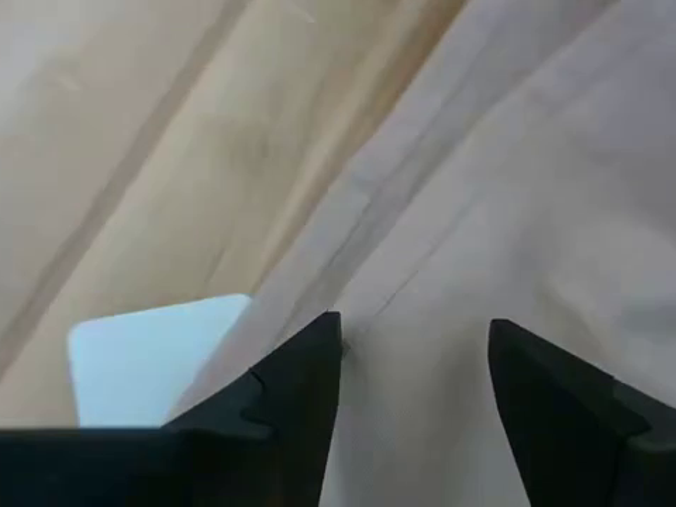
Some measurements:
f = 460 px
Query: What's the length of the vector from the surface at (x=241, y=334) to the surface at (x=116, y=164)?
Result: ~6.6 cm.
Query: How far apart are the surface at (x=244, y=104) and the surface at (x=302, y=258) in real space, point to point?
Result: ~5.6 cm.
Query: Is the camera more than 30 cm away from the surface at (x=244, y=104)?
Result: No.
